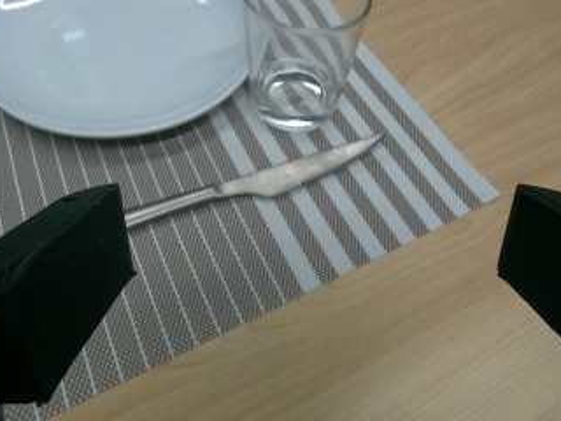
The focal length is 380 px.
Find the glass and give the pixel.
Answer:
(300,57)

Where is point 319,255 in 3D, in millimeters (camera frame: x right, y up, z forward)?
(23, -26, 224)

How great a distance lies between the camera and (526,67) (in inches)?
12.72

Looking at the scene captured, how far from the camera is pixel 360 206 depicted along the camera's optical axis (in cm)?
24.2

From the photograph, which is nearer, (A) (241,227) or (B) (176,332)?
(B) (176,332)

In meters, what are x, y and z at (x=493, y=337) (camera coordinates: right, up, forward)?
(0.118, -0.071, 0.206)

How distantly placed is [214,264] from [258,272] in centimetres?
2.5

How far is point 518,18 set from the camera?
1.178ft

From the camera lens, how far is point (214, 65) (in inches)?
11.41

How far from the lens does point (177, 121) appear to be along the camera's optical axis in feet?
0.82

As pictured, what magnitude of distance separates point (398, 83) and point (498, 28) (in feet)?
0.46

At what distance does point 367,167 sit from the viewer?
0.26 metres

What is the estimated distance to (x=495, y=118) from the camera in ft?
0.95

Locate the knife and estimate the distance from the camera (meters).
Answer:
(258, 183), 0.240 meters

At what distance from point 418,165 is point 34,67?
285mm

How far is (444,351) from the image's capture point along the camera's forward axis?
20.1 centimetres

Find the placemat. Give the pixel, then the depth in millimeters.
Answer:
(183, 255), 219 millimeters

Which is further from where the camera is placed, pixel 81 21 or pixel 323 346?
pixel 81 21

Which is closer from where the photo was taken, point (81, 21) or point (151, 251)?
point (151, 251)

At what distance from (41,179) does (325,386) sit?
208 mm
